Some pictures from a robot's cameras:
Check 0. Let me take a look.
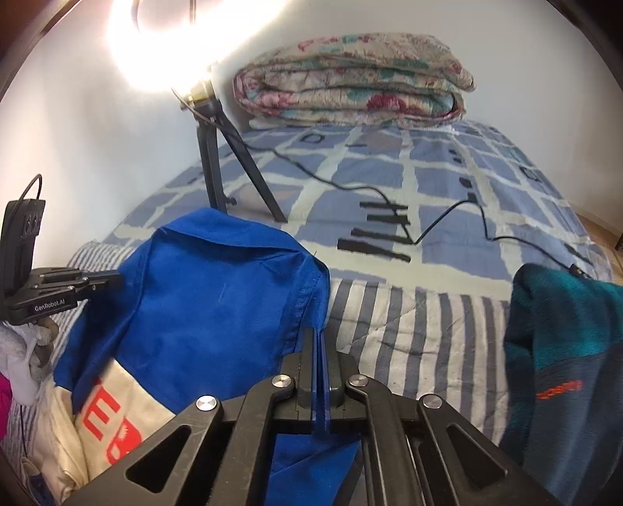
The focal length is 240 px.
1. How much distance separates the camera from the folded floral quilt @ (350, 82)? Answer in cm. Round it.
52 cm
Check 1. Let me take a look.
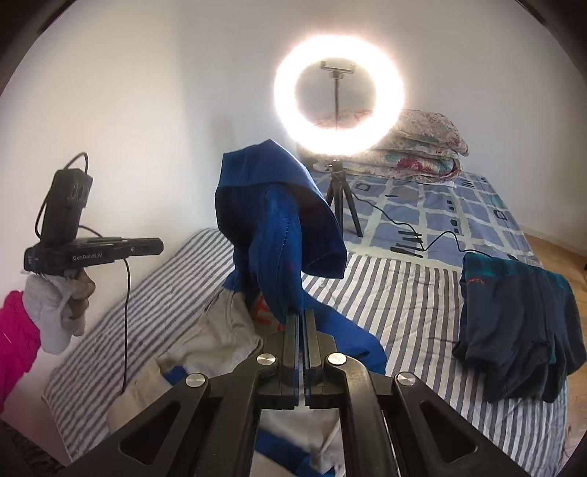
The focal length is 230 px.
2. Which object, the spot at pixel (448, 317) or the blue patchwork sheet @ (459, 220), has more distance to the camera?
The blue patchwork sheet @ (459, 220)
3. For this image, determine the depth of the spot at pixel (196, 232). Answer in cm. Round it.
65 cm
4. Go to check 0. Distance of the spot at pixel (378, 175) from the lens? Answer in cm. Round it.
37 cm
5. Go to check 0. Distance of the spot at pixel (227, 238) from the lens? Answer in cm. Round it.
21 cm
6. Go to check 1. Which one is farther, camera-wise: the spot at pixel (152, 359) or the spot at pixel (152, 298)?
The spot at pixel (152, 298)
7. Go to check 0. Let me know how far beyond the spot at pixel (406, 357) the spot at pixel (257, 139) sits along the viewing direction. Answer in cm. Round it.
44 cm
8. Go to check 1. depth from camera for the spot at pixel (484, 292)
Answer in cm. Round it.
24 cm
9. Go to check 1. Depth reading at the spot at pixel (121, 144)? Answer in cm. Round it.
40 cm
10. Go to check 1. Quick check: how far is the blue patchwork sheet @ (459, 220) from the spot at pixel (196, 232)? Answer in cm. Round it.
82 cm
